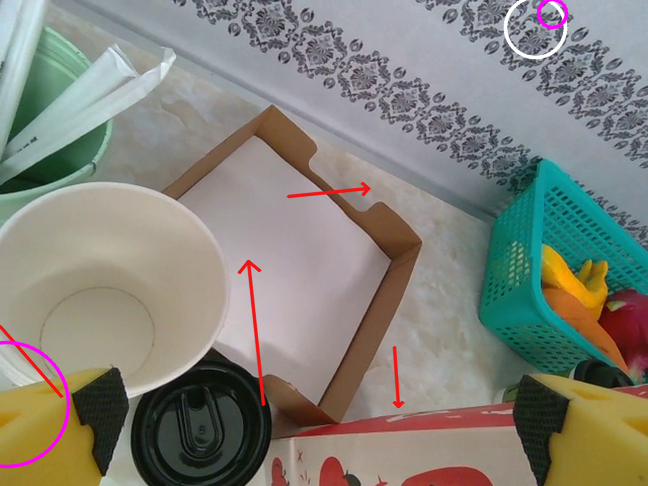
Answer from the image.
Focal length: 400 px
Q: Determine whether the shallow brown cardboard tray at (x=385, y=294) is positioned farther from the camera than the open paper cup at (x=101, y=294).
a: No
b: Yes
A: b
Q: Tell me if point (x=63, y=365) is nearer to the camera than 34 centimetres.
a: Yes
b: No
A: a
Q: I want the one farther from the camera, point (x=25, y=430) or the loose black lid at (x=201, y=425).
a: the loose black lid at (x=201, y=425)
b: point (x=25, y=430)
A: a
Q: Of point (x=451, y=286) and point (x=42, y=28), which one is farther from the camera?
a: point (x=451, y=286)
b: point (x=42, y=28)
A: a
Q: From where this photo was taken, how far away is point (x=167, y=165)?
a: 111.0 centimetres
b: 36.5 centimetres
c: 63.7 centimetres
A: b
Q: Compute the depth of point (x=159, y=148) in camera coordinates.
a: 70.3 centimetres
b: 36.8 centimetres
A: b
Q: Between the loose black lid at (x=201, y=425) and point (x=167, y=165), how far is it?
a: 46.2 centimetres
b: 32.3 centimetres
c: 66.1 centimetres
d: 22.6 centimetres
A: d
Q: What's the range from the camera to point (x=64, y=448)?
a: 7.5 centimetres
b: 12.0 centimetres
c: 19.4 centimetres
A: a
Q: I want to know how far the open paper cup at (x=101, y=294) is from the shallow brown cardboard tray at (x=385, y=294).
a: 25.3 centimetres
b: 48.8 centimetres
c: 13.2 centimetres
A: a
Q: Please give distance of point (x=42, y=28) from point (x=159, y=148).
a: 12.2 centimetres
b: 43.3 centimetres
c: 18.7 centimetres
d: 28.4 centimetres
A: c
